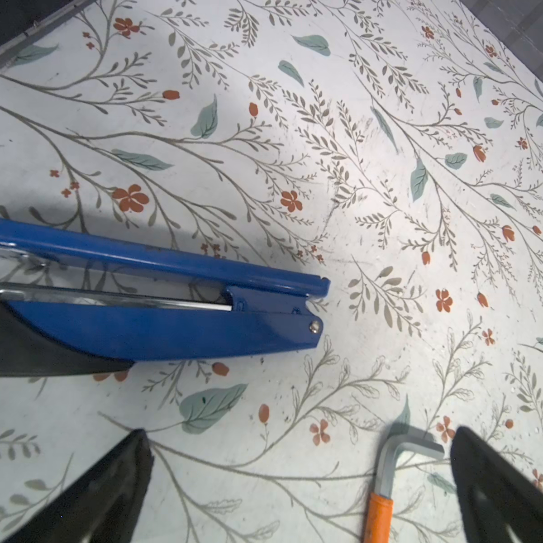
Which way would a fan aimed from the orange-handled pick at the blue stapler push the air, left or right as seen by the camera?
Left.
If some code reports x(the blue stapler) < x(the orange-handled pick) for this photo, which way across the image, right or left, does its x-axis run?
Right.
If the robot must leave behind whichever item appears nearer the top of the photo, which of the orange-handled pick or the blue stapler does it take?
The orange-handled pick.
Of the orange-handled pick and the blue stapler, is the blue stapler the one that isn't nearer the camera?
No.
Towing the orange-handled pick and the blue stapler away from the lens together, is the orange-handled pick the trailing one?
No.
